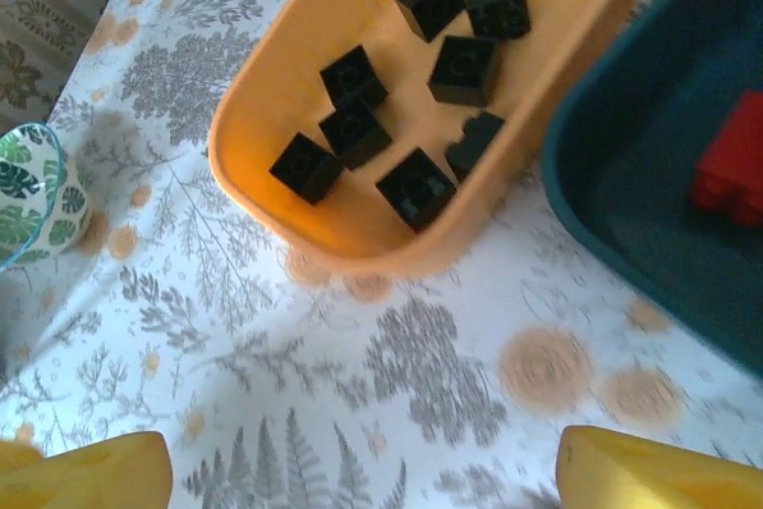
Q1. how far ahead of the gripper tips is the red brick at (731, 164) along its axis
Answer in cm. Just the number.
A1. 12.5

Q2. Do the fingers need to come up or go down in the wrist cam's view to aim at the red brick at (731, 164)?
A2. up

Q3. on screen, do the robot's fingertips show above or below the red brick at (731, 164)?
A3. below

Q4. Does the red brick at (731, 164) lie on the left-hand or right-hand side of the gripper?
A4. right

